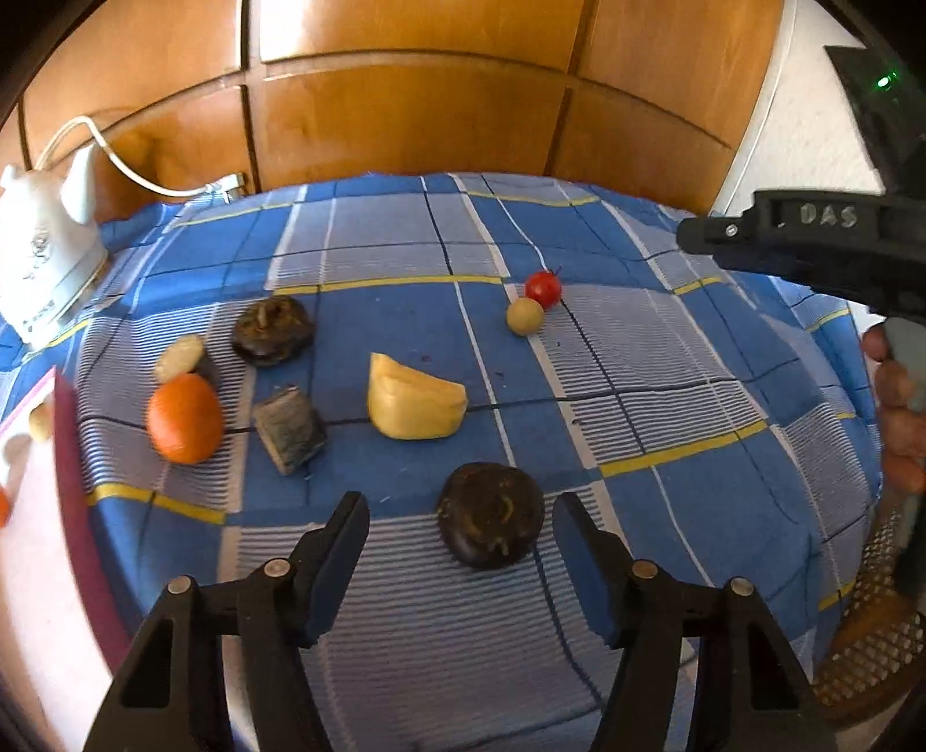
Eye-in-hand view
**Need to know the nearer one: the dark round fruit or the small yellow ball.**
The dark round fruit.

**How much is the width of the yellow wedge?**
Approximately 45 millimeters.

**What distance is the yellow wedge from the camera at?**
Approximately 153 millimeters.

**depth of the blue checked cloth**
Approximately 175 millimeters.

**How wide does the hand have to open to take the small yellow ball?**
Approximately 24 millimeters.

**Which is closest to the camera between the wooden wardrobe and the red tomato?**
The red tomato.

